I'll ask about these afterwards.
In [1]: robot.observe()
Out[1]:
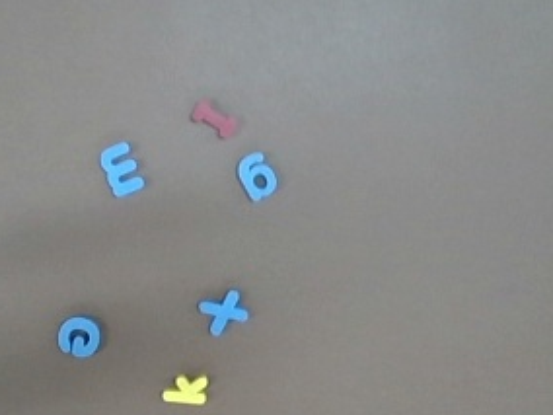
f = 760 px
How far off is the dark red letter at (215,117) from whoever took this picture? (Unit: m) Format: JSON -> {"answer_m": 0.560}
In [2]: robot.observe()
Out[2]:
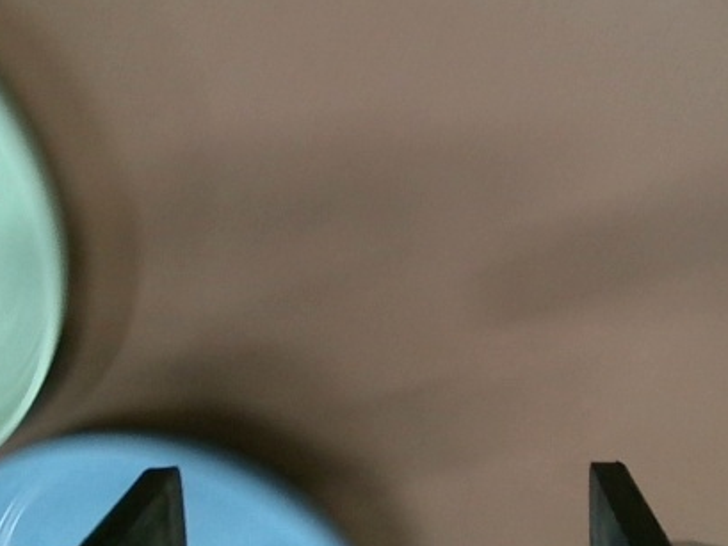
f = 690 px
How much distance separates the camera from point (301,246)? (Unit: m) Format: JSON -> {"answer_m": 0.253}
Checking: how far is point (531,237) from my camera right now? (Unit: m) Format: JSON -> {"answer_m": 0.234}
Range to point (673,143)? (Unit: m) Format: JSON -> {"answer_m": 0.214}
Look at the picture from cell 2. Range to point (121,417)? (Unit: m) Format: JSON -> {"answer_m": 0.294}
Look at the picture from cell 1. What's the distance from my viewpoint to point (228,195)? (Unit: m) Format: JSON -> {"answer_m": 0.573}
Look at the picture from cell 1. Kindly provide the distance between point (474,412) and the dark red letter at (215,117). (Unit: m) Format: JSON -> {"answer_m": 0.308}
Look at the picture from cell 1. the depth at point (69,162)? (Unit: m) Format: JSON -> {"answer_m": 0.559}
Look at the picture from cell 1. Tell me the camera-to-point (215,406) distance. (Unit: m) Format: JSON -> {"answer_m": 0.591}
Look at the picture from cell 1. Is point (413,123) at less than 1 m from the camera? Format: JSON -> {"answer": true}
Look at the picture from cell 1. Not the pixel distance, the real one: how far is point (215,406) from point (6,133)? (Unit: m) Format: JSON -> {"answer_m": 0.266}
